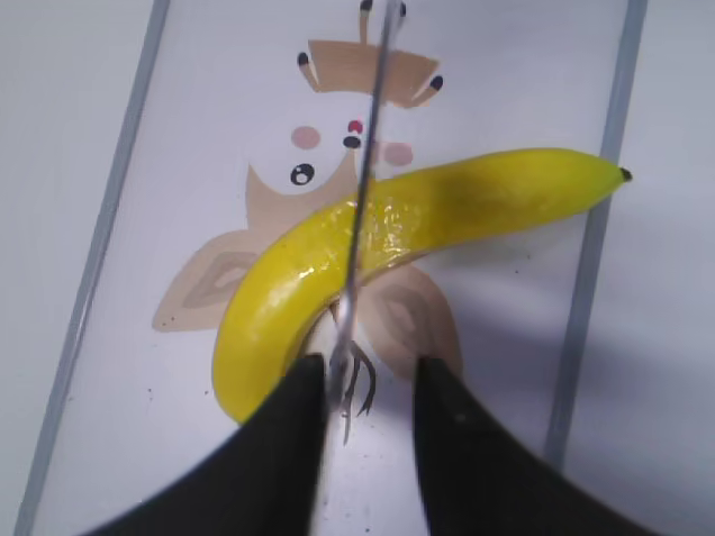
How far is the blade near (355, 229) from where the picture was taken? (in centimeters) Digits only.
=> 21.1
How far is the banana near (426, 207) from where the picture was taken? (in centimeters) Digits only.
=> 20.7
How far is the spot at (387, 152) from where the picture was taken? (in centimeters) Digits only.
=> 24.0
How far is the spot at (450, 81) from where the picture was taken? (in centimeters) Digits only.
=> 23.7
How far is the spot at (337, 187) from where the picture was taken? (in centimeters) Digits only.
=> 24.2
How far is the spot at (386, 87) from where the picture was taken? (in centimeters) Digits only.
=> 24.0
